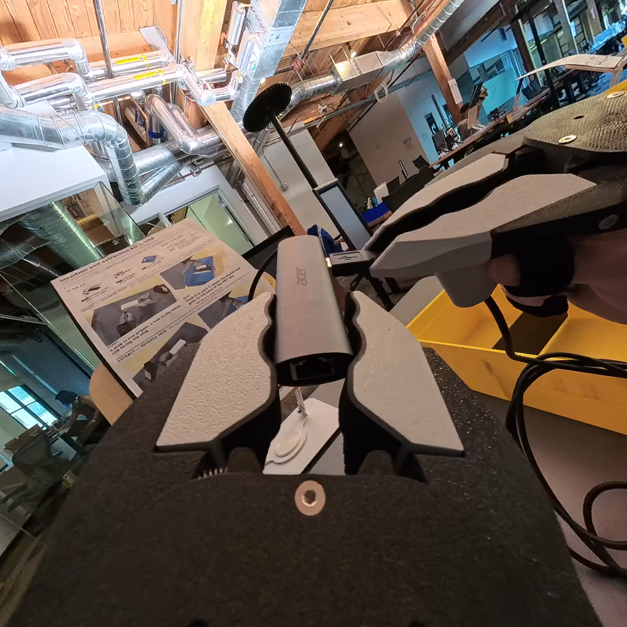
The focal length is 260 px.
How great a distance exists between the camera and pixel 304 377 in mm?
97

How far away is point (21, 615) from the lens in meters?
0.039

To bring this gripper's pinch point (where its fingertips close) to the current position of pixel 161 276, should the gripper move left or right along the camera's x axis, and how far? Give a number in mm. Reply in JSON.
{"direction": "left", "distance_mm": 281}

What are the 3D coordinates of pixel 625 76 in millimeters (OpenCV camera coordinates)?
(2172, -1647, 1831)

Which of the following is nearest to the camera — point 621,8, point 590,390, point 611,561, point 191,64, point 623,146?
point 623,146

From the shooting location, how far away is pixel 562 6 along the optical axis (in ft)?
13.824

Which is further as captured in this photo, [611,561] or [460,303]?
[611,561]

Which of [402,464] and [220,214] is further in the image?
[220,214]

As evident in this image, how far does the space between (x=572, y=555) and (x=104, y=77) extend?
353.8 centimetres

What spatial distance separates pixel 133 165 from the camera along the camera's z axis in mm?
2543

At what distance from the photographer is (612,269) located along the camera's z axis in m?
0.125

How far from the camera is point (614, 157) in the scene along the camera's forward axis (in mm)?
105

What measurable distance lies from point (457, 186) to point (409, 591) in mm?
163

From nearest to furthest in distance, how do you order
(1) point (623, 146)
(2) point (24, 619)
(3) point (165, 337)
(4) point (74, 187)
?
1. (2) point (24, 619)
2. (1) point (623, 146)
3. (3) point (165, 337)
4. (4) point (74, 187)

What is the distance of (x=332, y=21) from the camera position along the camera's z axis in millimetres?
3701

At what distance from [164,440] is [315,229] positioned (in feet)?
11.452

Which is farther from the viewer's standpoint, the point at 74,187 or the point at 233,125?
the point at 233,125

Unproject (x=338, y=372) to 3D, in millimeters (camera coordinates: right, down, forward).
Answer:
(9, 22, 98)

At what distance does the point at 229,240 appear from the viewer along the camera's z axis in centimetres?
477.1

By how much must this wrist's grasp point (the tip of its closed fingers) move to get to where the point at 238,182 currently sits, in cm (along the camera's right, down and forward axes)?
(-129.5, -226.3, 442.4)

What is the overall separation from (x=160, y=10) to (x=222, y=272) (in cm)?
341.5

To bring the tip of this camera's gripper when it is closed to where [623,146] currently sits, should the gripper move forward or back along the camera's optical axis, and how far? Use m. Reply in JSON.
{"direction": "back", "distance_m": 0.040}

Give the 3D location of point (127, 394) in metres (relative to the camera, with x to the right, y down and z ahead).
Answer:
(-0.277, 0.121, 0.392)

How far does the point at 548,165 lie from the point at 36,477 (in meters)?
4.795

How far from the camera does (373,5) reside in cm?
415.8

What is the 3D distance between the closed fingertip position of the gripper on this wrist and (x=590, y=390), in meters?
0.297

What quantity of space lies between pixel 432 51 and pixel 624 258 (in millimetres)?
6987
